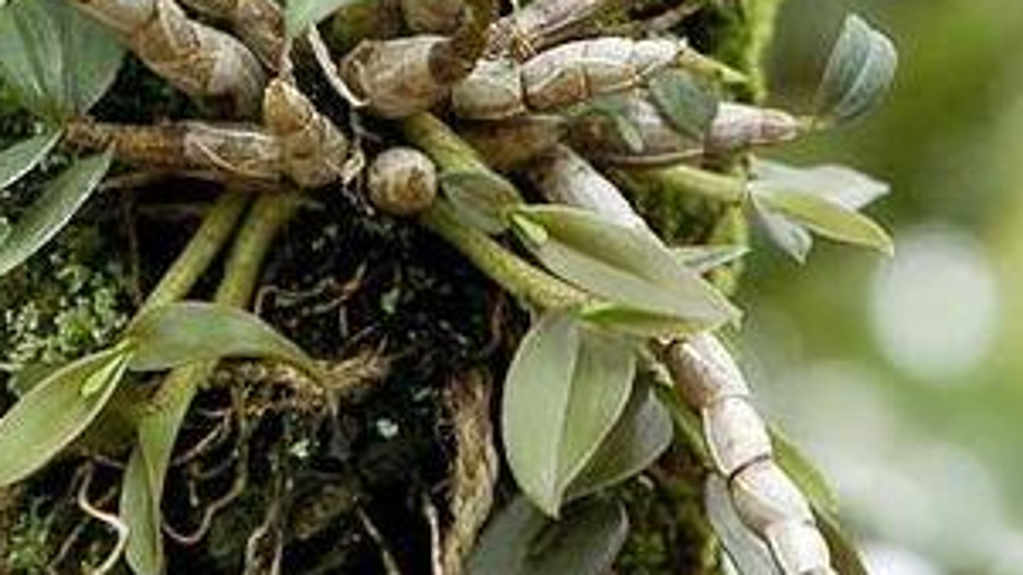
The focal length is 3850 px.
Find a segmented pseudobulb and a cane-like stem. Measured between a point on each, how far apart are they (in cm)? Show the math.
Segmented pseudobulb: pixel (722, 420), depth ≈ 69.0 cm
Cane-like stem: pixel (501, 263), depth ≈ 70.4 cm
Difference across the image ≈ 4.7 cm
Depth difference = 70.4 - 69.0 = 1.4 cm
Straight-line distance = √(difference across the image² + depth difference²) = √(4.7² + 1.4²) = 4.9 cm
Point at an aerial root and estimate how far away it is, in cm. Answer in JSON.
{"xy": [467, 474], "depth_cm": 70.8}
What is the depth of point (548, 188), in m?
0.718
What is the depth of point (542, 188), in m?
0.719
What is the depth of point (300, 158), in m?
0.700
